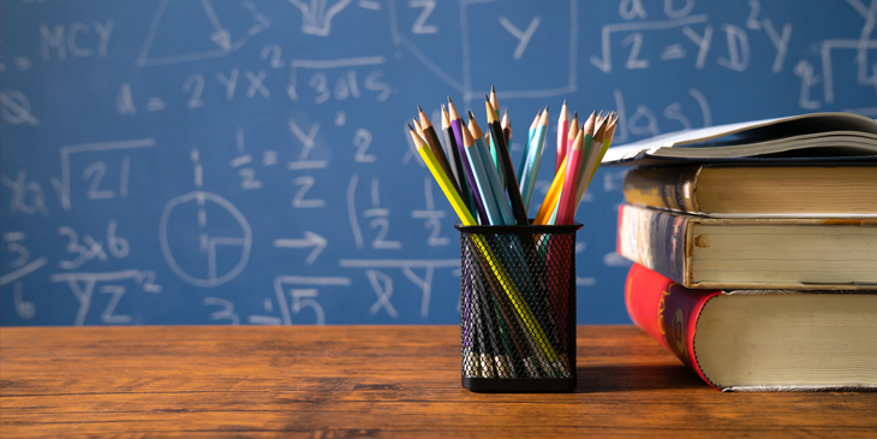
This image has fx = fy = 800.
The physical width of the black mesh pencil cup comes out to 0.067 metres.
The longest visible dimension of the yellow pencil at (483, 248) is 0.159 metres.
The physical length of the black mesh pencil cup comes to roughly 0.096 metres.
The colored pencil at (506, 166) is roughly 0.006 metres across.
